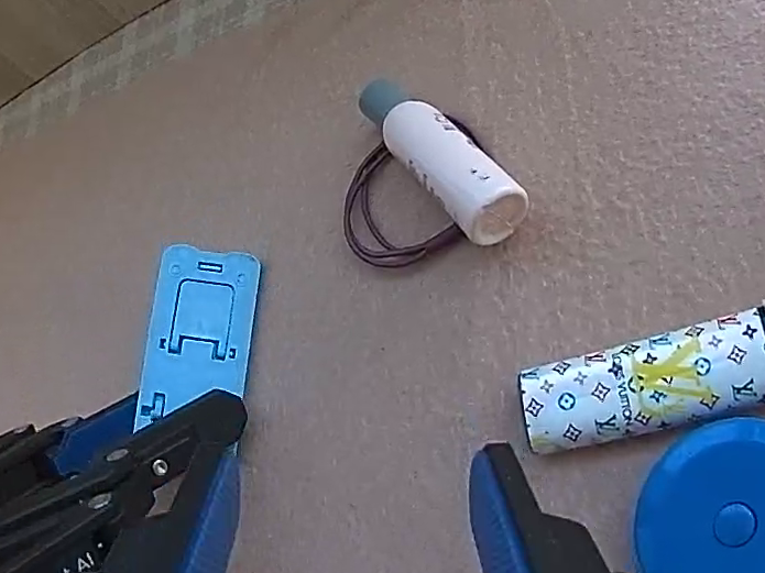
Operator: Measuring how far the round blue disc at (735, 510) is from the white bottle at (443, 157), with the tape's end hooked on the white bottle at (443, 157), which way does the tape run across the photo: right or left?
(A) left
(B) right
Robot: B
Operator: The gripper is over the white bottle at (443, 157) and must go to the round blue disc at (735, 510). Which way across the image should it move, right or left?
(A) left
(B) right
Robot: B
